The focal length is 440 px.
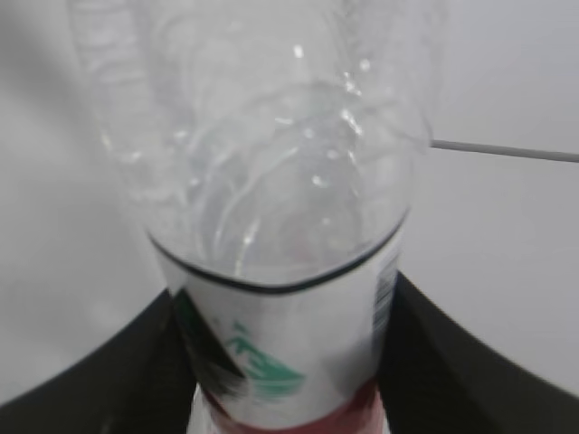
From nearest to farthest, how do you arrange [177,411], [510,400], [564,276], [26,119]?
1. [510,400]
2. [177,411]
3. [26,119]
4. [564,276]

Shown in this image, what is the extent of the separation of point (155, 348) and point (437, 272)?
0.854ft

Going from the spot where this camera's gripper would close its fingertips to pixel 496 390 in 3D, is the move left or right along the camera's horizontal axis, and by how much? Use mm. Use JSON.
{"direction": "right", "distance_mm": 31}

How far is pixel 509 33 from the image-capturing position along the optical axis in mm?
302

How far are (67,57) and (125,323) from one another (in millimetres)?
125

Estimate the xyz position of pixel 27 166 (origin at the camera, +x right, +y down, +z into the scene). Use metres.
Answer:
(-0.103, -0.013, 0.174)

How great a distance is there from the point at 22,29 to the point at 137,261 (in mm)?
113

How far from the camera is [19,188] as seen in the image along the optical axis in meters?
0.173

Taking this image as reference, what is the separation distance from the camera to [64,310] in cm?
19.0

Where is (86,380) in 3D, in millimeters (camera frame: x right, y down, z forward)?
(-32, 28, 70)

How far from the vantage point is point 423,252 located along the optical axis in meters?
0.316

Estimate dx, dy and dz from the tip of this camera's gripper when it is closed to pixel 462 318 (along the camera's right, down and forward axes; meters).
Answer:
(0.112, 0.051, 0.167)

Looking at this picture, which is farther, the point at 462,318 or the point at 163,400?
the point at 462,318

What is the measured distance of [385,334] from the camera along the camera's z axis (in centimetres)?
10.2

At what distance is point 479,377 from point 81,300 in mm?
176

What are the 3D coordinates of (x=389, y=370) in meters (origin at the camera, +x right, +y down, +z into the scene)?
(0.022, 0.039, 0.102)

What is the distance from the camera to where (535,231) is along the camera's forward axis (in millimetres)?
296

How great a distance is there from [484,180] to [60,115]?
0.271 m

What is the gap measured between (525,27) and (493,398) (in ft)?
0.994

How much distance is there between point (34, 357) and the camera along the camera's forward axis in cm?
18.0

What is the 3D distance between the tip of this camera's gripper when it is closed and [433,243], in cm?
22.1

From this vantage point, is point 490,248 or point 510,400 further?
point 490,248

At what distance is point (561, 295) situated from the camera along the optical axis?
274mm

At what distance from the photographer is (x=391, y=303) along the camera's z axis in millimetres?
99

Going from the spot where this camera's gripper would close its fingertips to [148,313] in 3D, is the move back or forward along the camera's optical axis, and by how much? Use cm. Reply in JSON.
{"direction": "back", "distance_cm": 2.9}

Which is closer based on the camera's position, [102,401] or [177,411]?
[102,401]

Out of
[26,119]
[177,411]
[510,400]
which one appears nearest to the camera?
[510,400]
